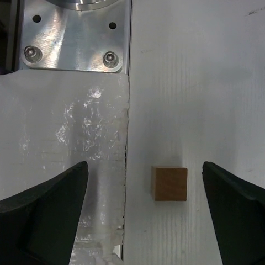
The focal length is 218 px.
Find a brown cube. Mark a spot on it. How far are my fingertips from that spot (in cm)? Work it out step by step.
Where the fingertips would meet: pixel (146, 162), depth ≈ 14.9 cm
Brown cube: pixel (170, 184), depth ≈ 16.1 cm
Forward = object depth − fingertip depth = 16.1 − 14.9 = 1.2 cm
Right of the fingertips ≈ 1.8 cm
Down from the fingertips ≈ 1.8 cm
Total distance = √(forward² + right² + down²) = √(1.2² + 1.8² + 1.8²) = 2.8 cm
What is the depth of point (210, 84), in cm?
19.4
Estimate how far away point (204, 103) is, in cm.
19.2
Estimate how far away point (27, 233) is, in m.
0.074
